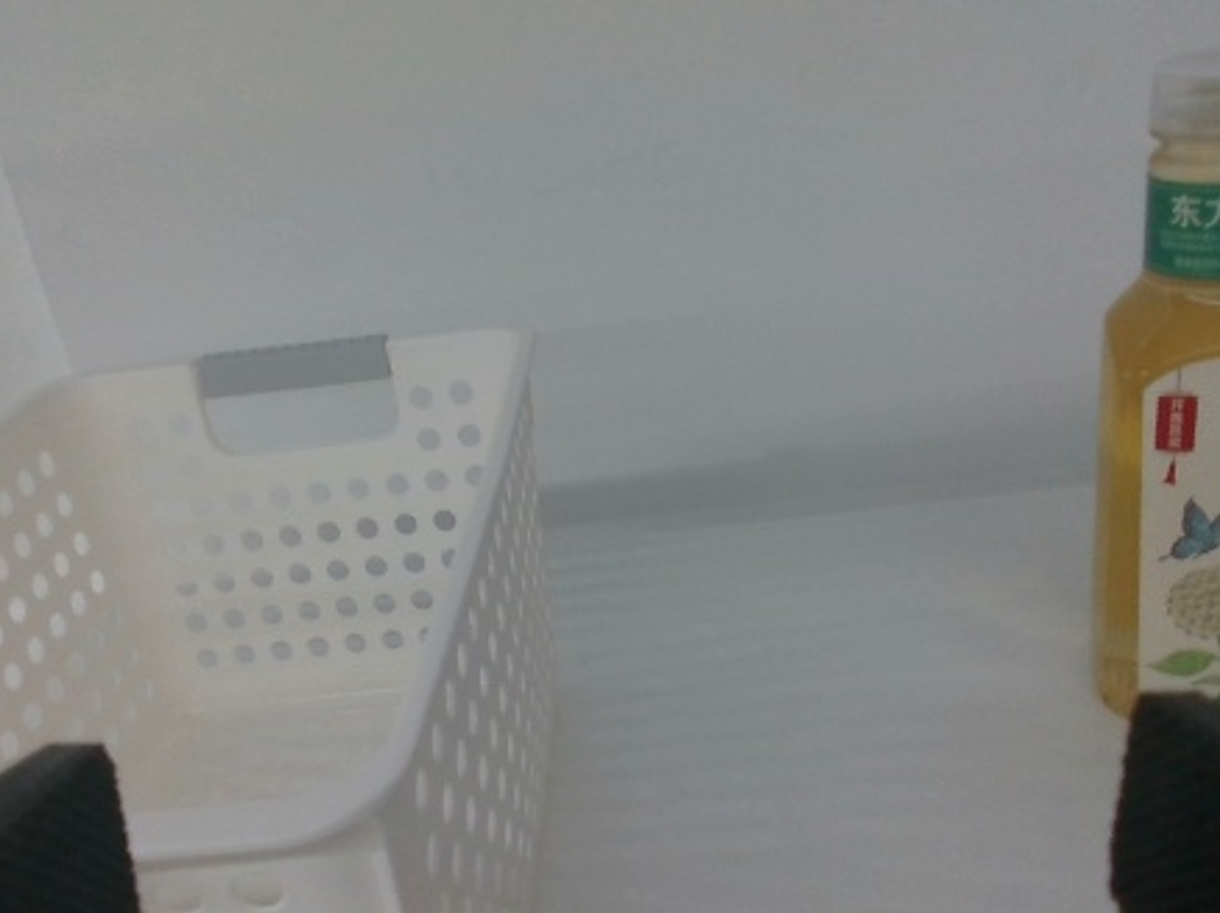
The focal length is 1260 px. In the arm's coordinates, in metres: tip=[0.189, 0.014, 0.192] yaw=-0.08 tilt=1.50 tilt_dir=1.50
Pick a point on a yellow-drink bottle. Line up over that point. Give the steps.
Yellow-drink bottle: pixel (1213, 420)
Spot straight below the gripper: below the picture
Gap right in the picture ≈ 0.171 m
Gap up in the picture ≈ 0.238 m
Picture right, in the arm's axes = (cos(yaw), sin(yaw)) = (cos(-0.08), sin(-0.08)) = (0.997, -0.080)
Picture up, in the arm's axes = (-sin(yaw), cos(yaw)) = (0.080, 0.997)
Move = gap right * picture right + gap up * picture up = 0.171 * (0.997, -0.080) + 0.238 * (0.080, 0.997) = (0.190, 0.224) m
Goal = tip + move = (0.189, 0.014) + (0.190, 0.224) = (0.379, 0.238) m
Length of the move = sqrt(0.190^2 + 0.224^2) = 0.294 m
Already lined up (within 0.02 m)? 0.294 >= 0.02, so no
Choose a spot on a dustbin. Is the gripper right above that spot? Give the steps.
Dustbin: pixel (375, 559)
Spot straight below the gripper: below the picture
Gap right in the picture ≈ -0.096 m
Gap up in the picture ≈ 0.331 m
Picture right, in the arm's axes = (cos(yaw), sin(yaw)) = (cos(-0.08), sin(-0.08)) = (0.997, -0.080)
Picture up, in the arm's axes = (-sin(yaw), cos(yaw)) = (0.080, 0.997)
Move = gap right * picture right + gap up * picture up = -0.096 * (0.997, -0.080) + 0.331 * (0.080, 0.997) = (-0.069, 0.338) m
Goal = tip + move = (0.189, 0.014) + (-0.069, 0.338) = (0.120, 0.352) m
Length of the move = sqrt((-0.069)^2 + 0.338^2) = 0.345 m
Lined up (within 0.02 m)? 0.345 >= 0.02, so no
